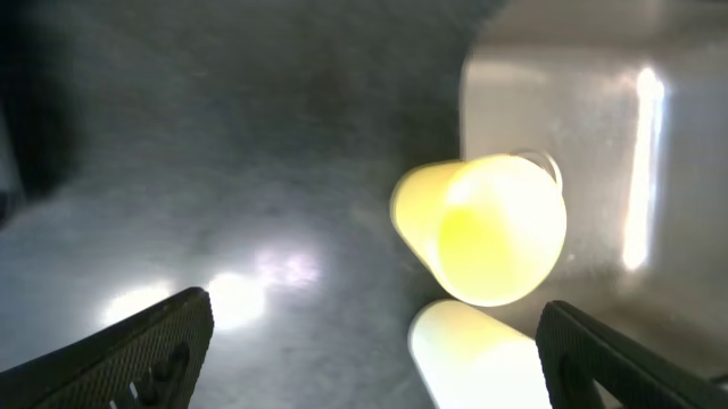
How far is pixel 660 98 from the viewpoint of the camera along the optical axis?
33.5 centimetres

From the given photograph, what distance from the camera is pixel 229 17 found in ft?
0.70

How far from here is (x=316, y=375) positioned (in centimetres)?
25.6

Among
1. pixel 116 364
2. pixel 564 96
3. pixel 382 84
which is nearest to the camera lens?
pixel 116 364

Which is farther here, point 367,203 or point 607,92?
point 607,92

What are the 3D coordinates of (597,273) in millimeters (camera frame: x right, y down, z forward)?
(219, 61, 331)

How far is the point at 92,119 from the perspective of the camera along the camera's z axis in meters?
0.20

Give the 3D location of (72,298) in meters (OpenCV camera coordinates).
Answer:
(-0.160, 0.052, 0.206)

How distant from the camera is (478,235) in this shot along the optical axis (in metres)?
0.23

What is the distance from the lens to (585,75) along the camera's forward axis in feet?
1.00

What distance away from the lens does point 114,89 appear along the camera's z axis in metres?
0.20

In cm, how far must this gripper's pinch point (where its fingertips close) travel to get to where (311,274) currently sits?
15.4

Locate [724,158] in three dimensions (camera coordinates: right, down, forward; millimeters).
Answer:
(325, -42, 323)

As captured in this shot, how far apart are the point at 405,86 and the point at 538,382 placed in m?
0.20

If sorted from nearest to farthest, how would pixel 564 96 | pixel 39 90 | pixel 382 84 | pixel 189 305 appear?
pixel 189 305, pixel 39 90, pixel 382 84, pixel 564 96

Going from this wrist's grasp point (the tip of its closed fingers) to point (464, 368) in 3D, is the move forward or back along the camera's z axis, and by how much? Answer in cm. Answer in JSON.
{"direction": "forward", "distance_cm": 10.7}

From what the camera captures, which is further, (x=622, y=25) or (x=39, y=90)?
(x=622, y=25)

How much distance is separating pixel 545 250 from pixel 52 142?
27.0 cm

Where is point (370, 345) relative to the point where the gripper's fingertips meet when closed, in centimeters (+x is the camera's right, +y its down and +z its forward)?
(1.0, 6.6, 17.0)

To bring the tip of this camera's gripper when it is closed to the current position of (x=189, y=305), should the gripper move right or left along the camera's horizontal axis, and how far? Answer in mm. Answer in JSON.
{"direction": "left", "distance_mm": 42}

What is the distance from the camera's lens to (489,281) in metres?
0.20

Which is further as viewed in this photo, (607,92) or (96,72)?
(607,92)

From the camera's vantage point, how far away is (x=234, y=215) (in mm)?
228

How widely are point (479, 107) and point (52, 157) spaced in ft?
0.89

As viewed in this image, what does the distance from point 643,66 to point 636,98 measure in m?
0.03

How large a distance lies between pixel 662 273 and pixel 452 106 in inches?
9.99

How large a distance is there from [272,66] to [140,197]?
109mm
